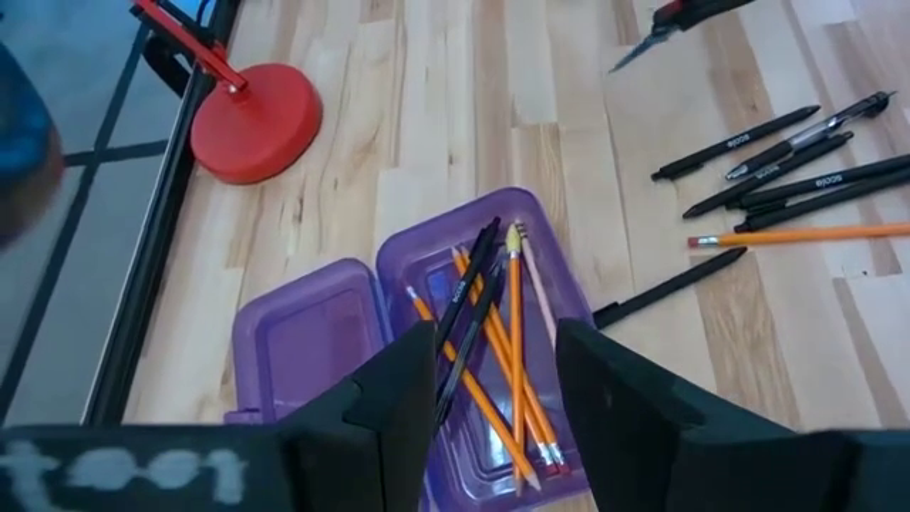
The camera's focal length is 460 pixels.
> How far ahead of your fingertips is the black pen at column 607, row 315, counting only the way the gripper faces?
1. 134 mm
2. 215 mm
2.
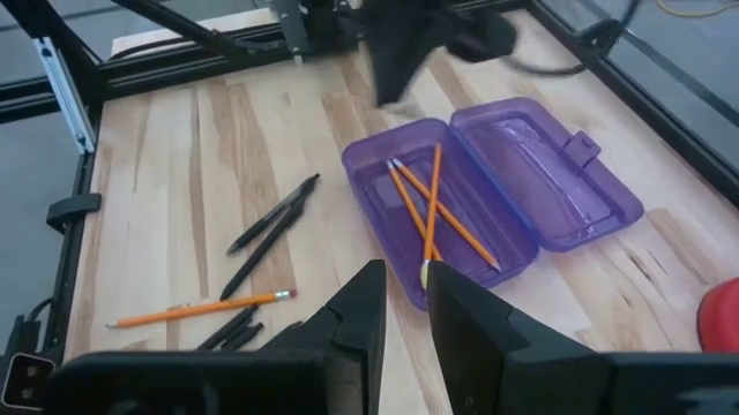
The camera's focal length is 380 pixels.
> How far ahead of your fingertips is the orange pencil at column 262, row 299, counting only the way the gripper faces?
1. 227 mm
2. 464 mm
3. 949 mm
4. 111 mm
1.
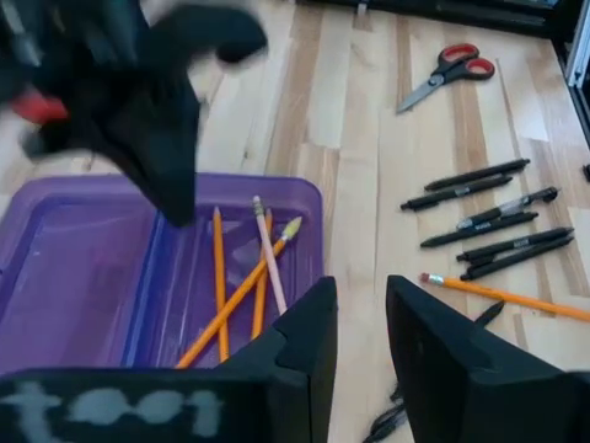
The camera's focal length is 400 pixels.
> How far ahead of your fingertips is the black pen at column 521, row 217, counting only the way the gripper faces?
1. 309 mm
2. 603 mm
1.
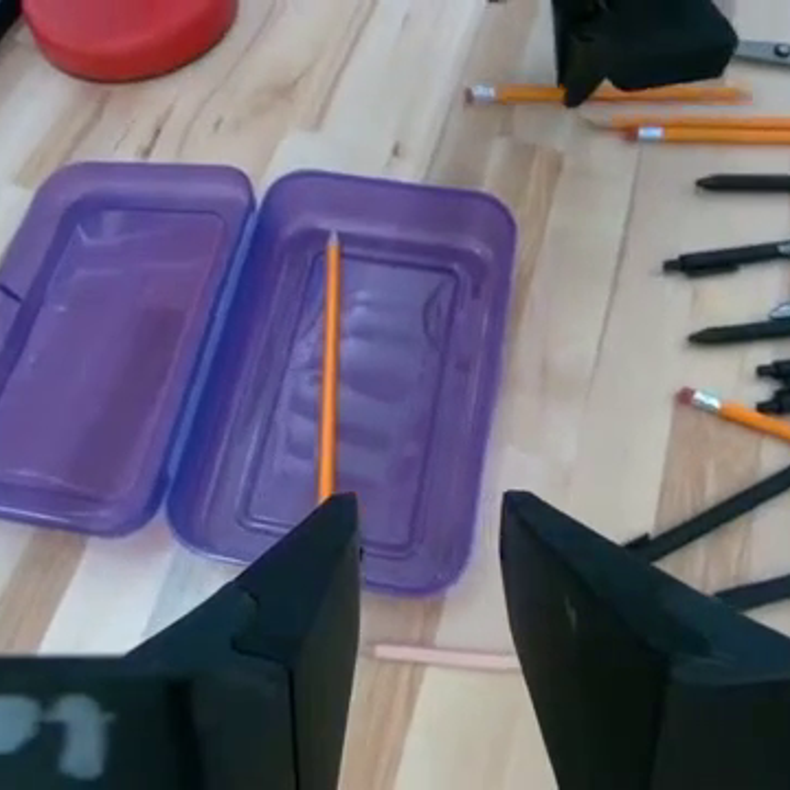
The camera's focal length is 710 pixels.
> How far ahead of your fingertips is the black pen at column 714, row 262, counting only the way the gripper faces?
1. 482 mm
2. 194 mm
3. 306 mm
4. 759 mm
3.
